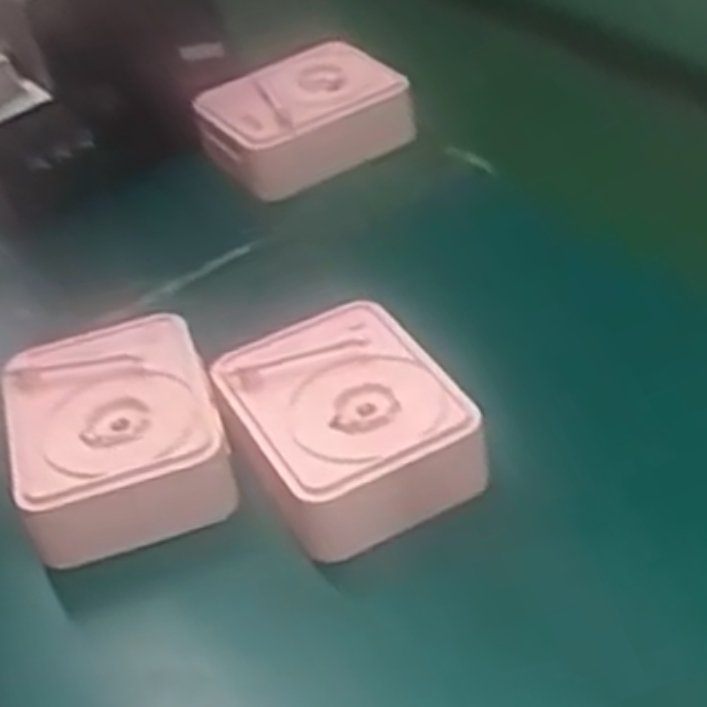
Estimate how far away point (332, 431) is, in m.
0.61
